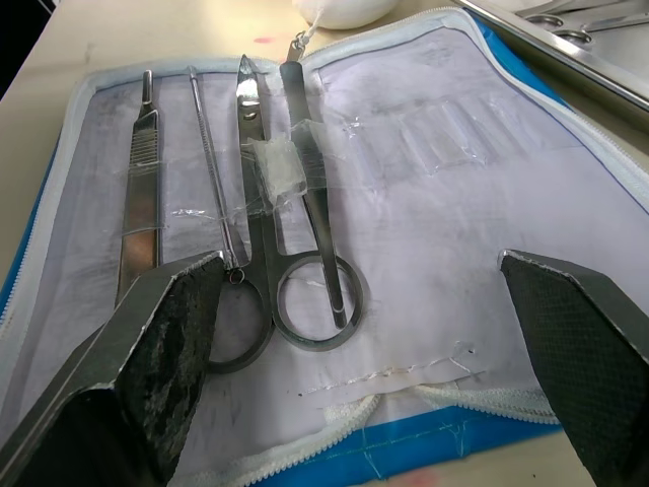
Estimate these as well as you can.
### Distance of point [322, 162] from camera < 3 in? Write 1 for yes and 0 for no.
0

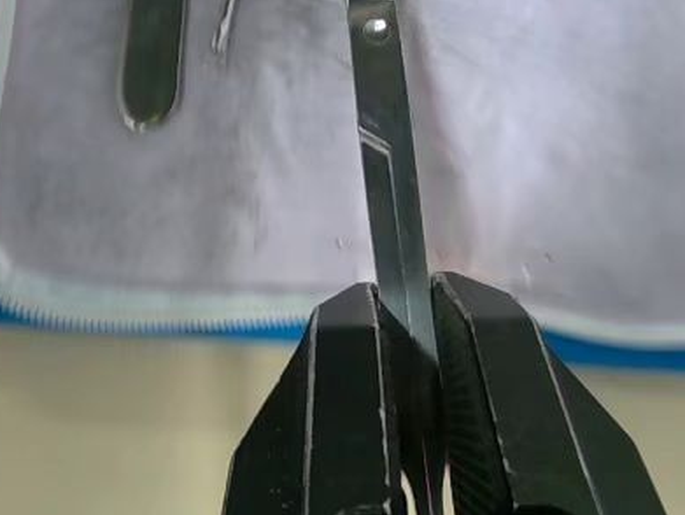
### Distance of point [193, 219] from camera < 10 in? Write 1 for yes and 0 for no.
1

